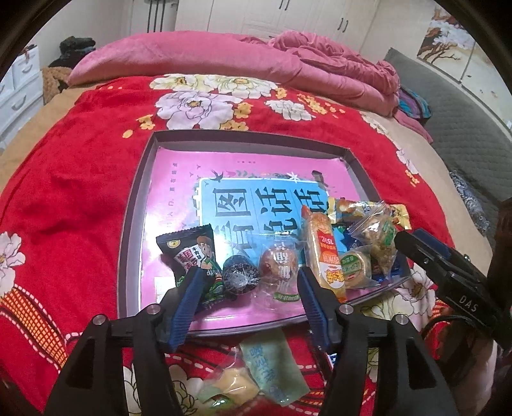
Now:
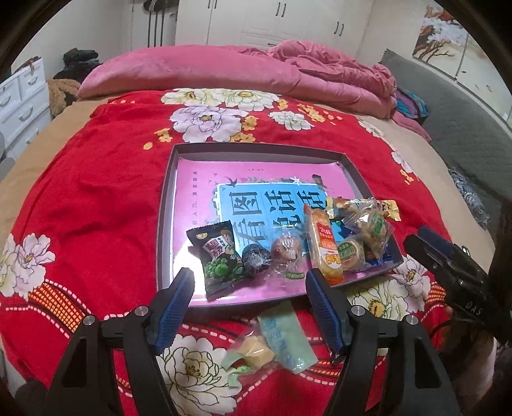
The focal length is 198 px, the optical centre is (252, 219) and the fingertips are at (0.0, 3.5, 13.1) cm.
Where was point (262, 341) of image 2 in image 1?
[245, 374]
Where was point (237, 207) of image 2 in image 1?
[221, 207]
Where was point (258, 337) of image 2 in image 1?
[239, 370]
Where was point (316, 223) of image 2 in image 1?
[316, 231]
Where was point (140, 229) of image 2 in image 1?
[108, 230]
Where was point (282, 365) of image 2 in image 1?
[269, 398]
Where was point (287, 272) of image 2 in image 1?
[278, 293]
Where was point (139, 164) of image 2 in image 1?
[115, 154]
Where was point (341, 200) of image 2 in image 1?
[345, 201]
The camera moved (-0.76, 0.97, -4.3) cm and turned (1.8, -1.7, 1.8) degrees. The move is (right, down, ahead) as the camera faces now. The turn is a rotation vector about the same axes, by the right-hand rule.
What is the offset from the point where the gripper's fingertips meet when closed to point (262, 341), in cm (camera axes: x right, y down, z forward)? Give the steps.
Same point in image 1: (245, 374)
Lens distortion: too large to triangulate
Depth: about 15.6 cm
Right of the camera: about 0.9 cm
Down from the camera: about 11.1 cm
Offset = (right, down, depth) - fingertips = (0.9, 11.1, 15.6) - (0.0, 3.5, 13.1) = (0.9, 7.6, 2.5) cm
Between the fingers? no
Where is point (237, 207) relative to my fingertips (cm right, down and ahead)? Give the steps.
Same point in image 1: (221, 207)
Lens distortion: small
Without the rotation = (221, 207) rotated by (-1.8, 1.7, -1.8) degrees = (227, 214)
Parallax in x = 227 - 237 = -10 px
Pixels from centre = 227 - 252 = -25 px
Depth = (focal length * move right - pixels from centre * move ahead) / parallax = (198 * (-0.76) - (-25) * (-4.3)) / (-10) = (-150.48 - 107.5) / (-10) = -257.98 / (-10) = 25.8 cm
Right of the camera = (x - centre x) * depth / focal length = (237 - 252) * 25.8 / 198 = -2.0 cm
Down from the camera = (y - centre y) * depth / focal length = (207 - 219) * 25.8 / 198 = -1.6 cm
Offset = (right, down, depth) - fingertips = (-2.0, -1.6, 25.8) - (0.0, 3.5, 13.1) = (-2.0, -5.1, 12.7) cm
Between the fingers? no
